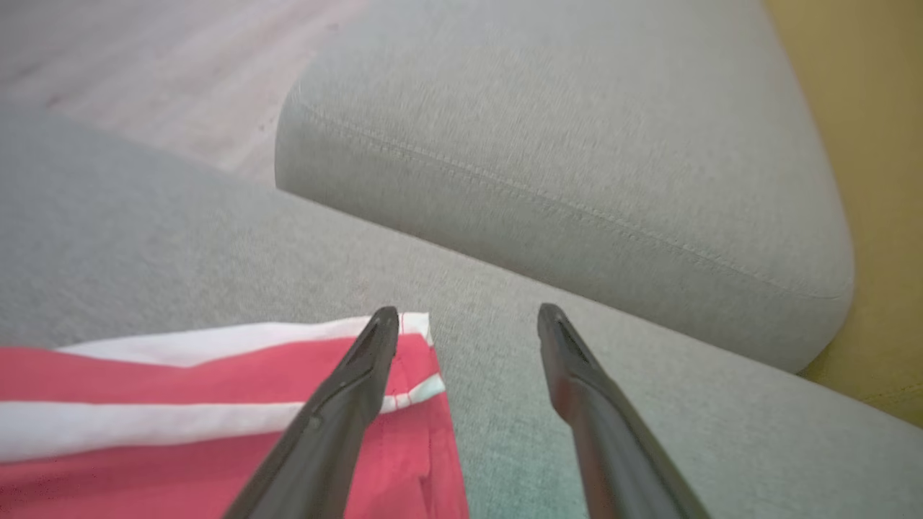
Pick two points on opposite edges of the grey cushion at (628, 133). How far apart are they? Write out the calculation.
Physical span ≈ 50.3 cm
Edge pixels: (343, 31), (842, 210)
Span in pixels = sqrt((842 - 343)^2 + (210 - 31)^2) = 530 px
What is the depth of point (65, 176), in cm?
18.2
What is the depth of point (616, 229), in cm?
27.9
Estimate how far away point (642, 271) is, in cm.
28.8
